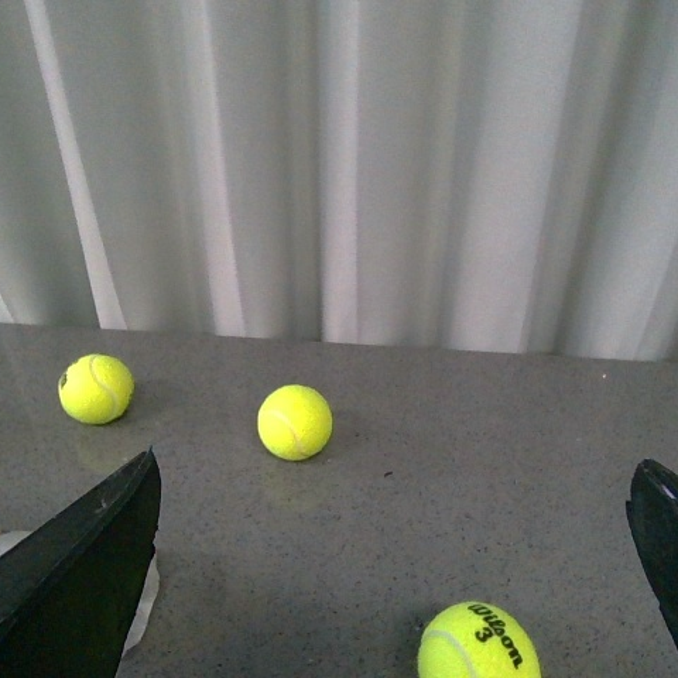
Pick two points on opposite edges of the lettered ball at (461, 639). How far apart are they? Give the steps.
True span ~ 6.1 cm
Edge pixels: (421, 639), (530, 639)
Span in pixels = 530 - 421 = 109 px
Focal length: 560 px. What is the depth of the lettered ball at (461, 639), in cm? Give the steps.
Distance = focal length * true span / span in pixels = 560 * 6.1 / 109 = 31.3 cm
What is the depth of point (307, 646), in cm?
36.5
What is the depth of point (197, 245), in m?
0.701
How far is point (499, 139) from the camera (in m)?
0.574
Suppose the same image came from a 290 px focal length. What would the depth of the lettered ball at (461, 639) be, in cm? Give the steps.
Distance = focal length * true span / span in pixels = 290 * 6.1 / 109 = 16.2 cm
